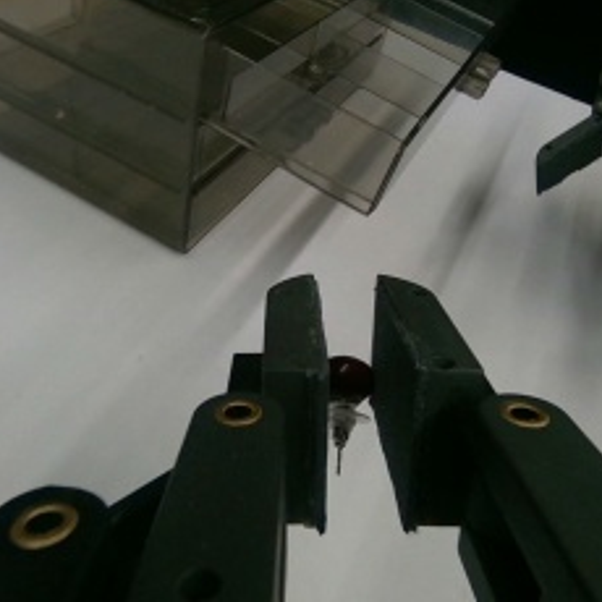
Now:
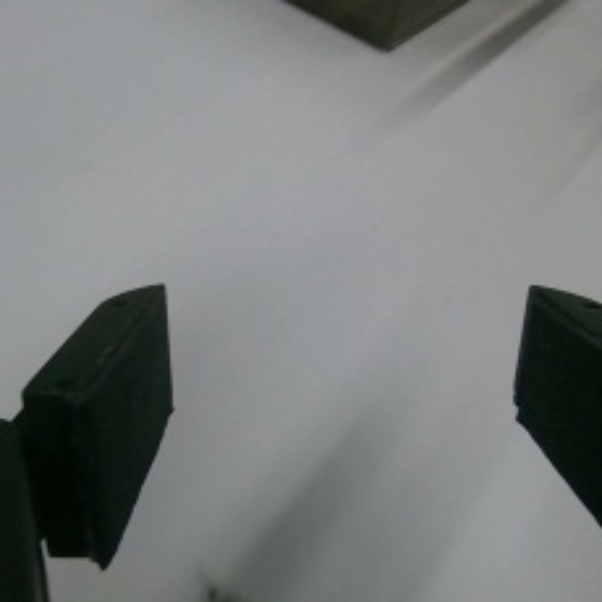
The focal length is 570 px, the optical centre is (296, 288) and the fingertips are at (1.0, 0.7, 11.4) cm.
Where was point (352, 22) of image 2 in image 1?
[141, 216]
